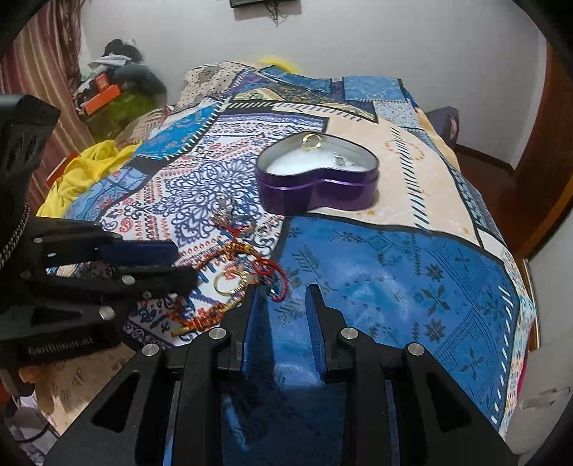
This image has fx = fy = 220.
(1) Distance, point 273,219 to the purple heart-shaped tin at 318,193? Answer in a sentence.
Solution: The 3D distance between point 273,219 and the purple heart-shaped tin at 318,193 comes to 0.039 m.
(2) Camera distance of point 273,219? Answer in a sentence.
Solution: The camera is separated from point 273,219 by 0.170 m.
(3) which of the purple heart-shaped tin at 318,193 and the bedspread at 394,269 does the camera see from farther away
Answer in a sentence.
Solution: When the purple heart-shaped tin at 318,193 and the bedspread at 394,269 are compared by camera distance, the farther is the purple heart-shaped tin.
